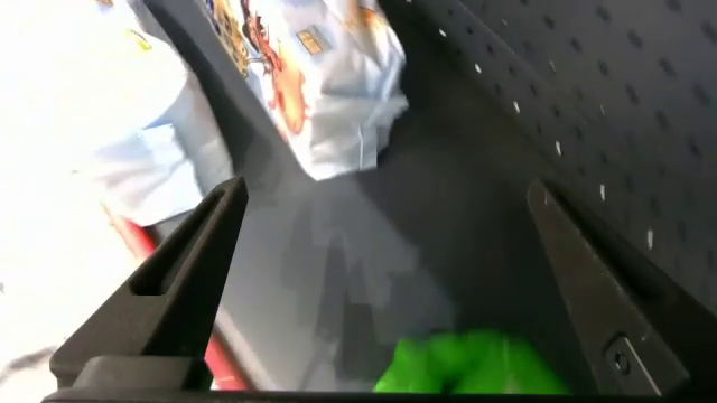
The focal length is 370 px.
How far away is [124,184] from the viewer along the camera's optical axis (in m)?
0.209

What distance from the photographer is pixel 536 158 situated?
326mm

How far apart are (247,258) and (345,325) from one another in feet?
0.259

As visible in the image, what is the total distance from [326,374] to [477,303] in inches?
4.52

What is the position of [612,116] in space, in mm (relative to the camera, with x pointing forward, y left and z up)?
(276, -190, 63)

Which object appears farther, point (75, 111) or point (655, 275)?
point (75, 111)

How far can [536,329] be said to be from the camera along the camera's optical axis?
262 millimetres

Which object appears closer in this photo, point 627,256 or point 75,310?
point 627,256

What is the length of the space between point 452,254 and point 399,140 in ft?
0.330

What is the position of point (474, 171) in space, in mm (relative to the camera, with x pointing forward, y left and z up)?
(307, -97, 25)

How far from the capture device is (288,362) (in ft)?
0.749

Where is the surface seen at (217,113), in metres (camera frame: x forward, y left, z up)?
(0.295, 0.109, 0.070)

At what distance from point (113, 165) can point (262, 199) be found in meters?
0.098

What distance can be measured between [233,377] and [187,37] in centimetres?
27.6

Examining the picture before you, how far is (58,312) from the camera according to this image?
25.3 centimetres

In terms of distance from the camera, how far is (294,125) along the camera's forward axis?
238 mm

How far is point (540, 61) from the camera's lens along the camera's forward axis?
11.79 inches

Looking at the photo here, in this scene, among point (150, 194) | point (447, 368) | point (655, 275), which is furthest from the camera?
point (150, 194)

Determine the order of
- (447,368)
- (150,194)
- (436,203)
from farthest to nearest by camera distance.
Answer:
(436,203) → (150,194) → (447,368)

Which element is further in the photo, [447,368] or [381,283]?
[381,283]

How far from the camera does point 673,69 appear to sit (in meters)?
0.236

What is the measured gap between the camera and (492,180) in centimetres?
30.7

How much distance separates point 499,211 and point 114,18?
0.277 metres
